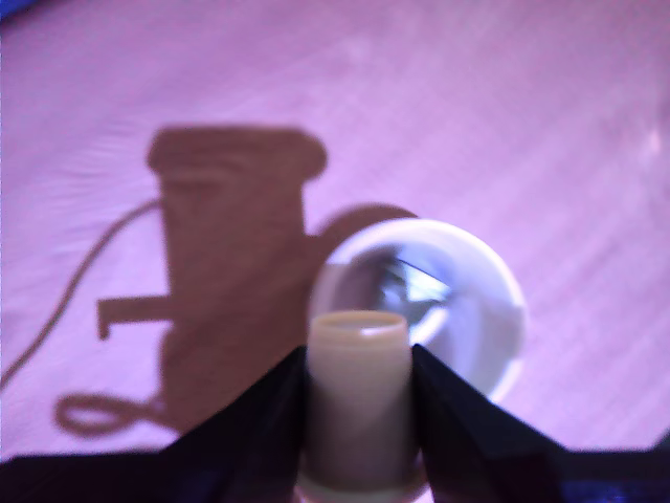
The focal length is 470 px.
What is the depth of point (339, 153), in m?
0.273
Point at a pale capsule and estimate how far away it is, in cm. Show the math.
Pixel: (356, 402)
Edges: (307, 406), (411, 406)
Apparent size = 411 − 307 = 104 px
Real size ≈ 2.4 cm
Distance from the camera = focal length × real size ÷ apparent size = 470 × 2.4 ÷ 104 = 10.8 cm
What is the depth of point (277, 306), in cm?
25.6
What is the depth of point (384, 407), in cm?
10.5
